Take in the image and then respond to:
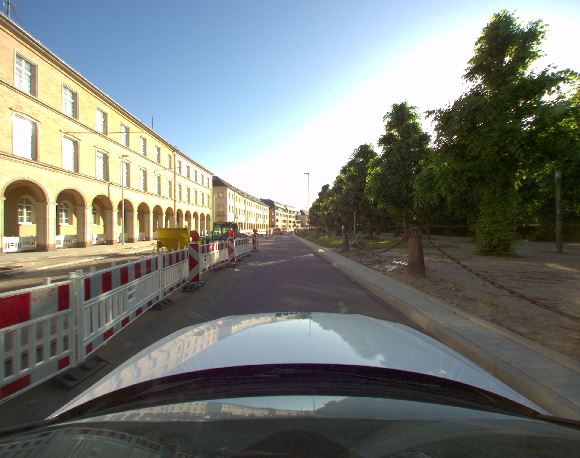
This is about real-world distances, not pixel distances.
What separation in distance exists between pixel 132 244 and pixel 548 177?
3226cm

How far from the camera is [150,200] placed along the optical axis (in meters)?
28.3

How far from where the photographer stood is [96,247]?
19.4 meters

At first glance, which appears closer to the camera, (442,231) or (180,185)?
(180,185)

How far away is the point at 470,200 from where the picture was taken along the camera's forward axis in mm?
17301

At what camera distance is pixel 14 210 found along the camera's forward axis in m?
16.4

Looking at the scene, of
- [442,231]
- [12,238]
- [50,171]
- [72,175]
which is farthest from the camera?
[442,231]

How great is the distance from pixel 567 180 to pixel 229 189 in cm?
6201

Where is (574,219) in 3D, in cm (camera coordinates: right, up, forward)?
(2849, 88, 2239)

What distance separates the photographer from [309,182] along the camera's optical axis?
3014cm

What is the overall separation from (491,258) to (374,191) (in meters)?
8.55

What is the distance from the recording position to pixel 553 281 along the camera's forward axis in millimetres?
5013

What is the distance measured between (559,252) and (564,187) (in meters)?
4.52

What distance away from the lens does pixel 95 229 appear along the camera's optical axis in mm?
23652

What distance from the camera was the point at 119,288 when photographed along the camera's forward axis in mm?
3169

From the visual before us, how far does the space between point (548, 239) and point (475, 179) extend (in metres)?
16.8

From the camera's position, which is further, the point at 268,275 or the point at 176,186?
the point at 176,186

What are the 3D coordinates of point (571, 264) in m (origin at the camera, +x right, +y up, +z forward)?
(9.11, -1.13, 7.25)

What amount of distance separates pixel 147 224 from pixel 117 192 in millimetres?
6199

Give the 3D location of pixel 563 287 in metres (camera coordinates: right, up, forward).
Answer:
(5.54, -1.17, 4.54)

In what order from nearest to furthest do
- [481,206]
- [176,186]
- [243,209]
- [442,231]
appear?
[481,206] < [176,186] < [442,231] < [243,209]

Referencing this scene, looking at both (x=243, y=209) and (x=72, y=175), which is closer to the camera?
(x=72, y=175)

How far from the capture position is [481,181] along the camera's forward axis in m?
10.1
